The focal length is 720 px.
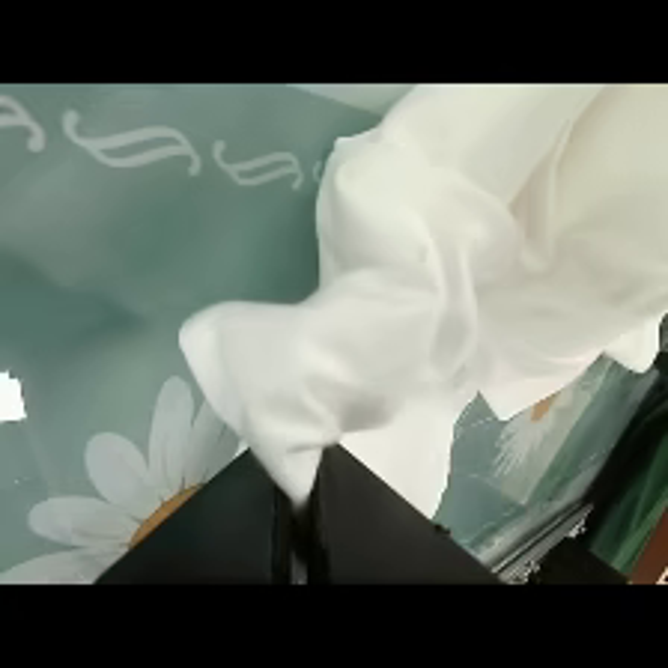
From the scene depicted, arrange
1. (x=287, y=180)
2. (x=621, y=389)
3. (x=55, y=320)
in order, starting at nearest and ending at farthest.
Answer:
(x=55, y=320) → (x=287, y=180) → (x=621, y=389)

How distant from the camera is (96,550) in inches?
7.57

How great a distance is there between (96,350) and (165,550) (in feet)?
0.188

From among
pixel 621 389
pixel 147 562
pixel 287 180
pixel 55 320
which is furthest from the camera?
pixel 621 389

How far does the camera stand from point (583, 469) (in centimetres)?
66.0

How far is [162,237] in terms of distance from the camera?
157mm

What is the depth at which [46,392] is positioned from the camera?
0.154 m

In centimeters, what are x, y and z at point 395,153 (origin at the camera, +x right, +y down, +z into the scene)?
(2.3, -5.2, 19.4)

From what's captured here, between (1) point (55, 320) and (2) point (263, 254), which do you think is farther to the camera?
(2) point (263, 254)

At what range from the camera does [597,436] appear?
0.634 metres

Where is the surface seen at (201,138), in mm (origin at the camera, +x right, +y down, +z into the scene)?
(-23, -44, 152)

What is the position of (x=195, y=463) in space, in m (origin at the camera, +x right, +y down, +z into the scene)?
(-0.034, 0.034, 0.207)

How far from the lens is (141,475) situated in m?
0.191

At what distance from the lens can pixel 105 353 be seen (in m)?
0.161

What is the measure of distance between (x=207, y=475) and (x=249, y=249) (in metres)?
0.073

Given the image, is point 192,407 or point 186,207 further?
point 192,407

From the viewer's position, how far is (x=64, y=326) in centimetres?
14.9

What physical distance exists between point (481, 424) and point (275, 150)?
0.252 metres

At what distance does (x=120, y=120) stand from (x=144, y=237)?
2.6 centimetres

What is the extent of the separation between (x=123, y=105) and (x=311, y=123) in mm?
54

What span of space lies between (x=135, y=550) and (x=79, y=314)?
2.17 inches

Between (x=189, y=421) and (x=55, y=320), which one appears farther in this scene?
(x=189, y=421)

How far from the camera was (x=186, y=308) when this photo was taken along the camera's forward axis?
0.568ft
